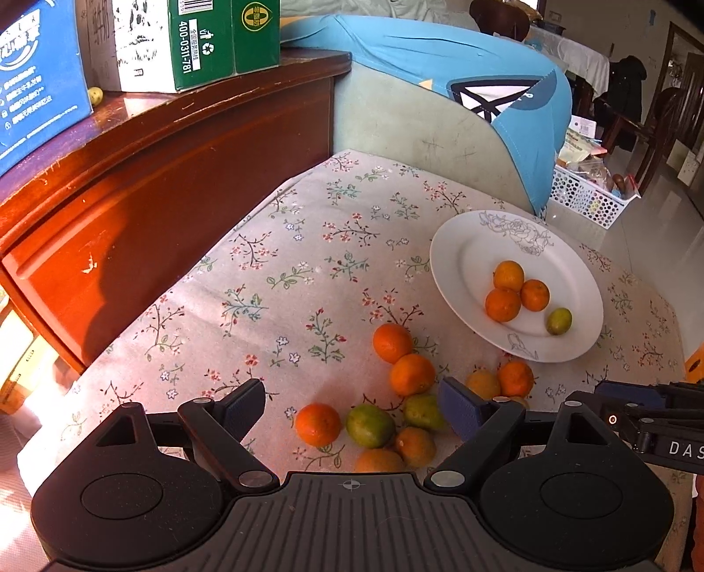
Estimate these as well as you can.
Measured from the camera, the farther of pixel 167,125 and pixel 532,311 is pixel 532,311.
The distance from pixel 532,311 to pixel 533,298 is 15 millimetres.
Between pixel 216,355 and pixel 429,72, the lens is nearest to pixel 216,355.
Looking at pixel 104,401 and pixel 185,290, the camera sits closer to pixel 104,401.
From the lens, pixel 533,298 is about 272 millimetres away.
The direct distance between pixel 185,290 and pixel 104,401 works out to 132 millimetres.
